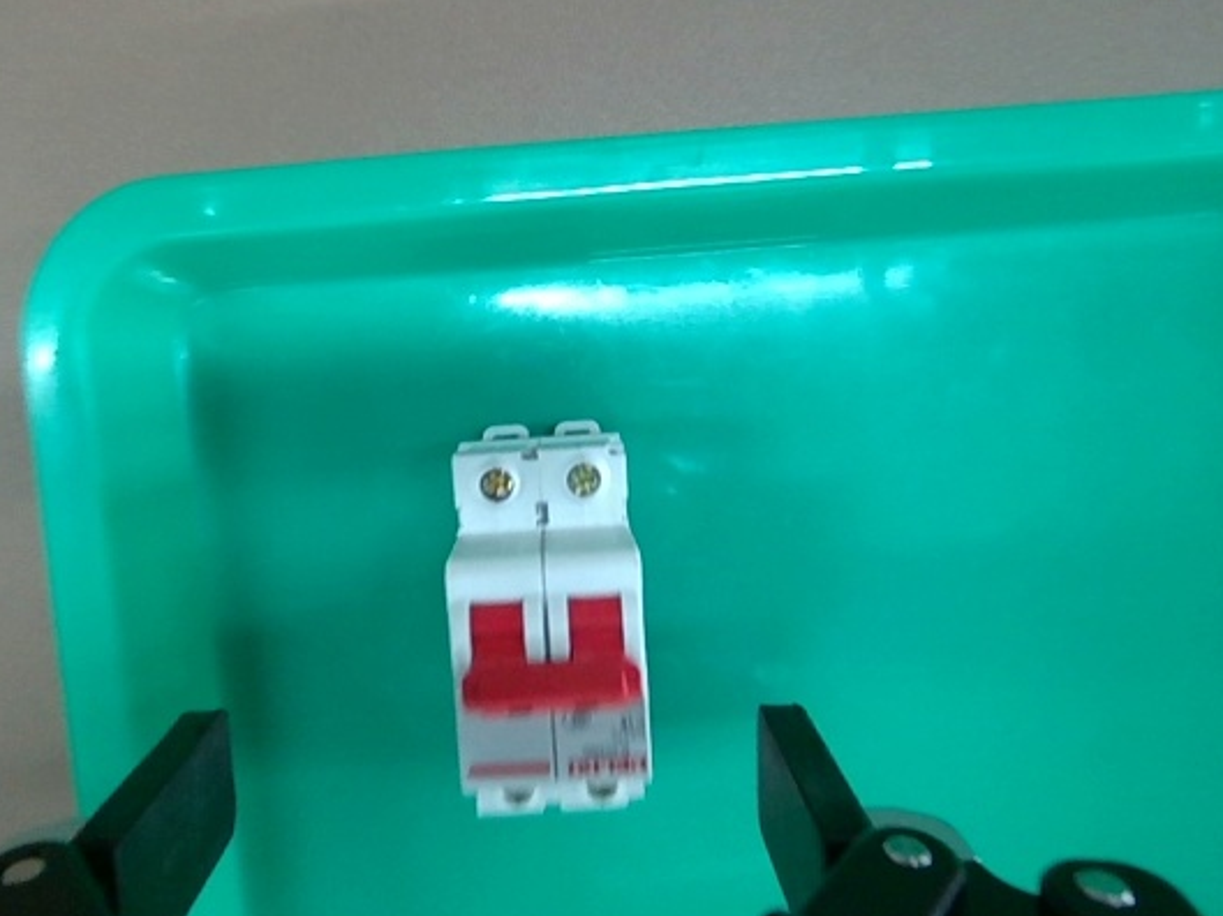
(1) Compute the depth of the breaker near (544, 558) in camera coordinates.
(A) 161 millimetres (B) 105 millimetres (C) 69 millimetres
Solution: (A) 161 millimetres
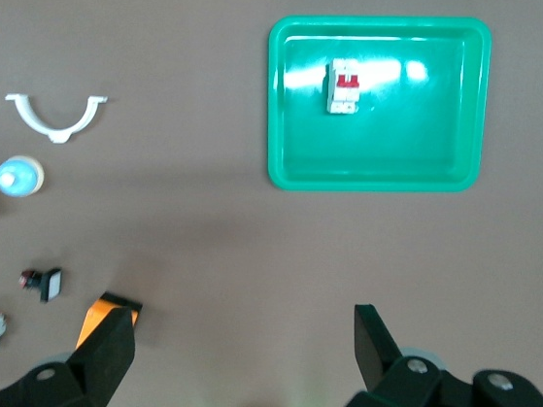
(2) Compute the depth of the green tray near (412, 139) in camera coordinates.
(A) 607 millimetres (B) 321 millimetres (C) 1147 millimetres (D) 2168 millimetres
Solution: (A) 607 millimetres
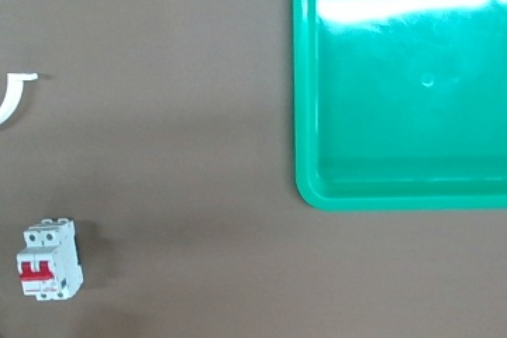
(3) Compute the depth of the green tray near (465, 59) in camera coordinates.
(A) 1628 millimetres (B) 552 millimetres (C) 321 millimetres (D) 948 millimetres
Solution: (B) 552 millimetres
